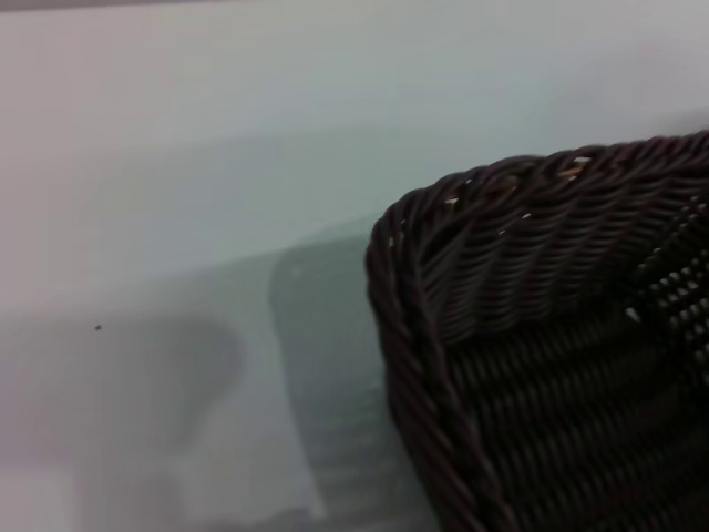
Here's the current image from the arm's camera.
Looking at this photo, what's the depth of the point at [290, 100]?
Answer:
392 mm
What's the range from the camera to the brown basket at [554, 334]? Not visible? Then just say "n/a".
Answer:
356 mm
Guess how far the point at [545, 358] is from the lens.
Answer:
347 mm
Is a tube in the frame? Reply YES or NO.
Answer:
NO
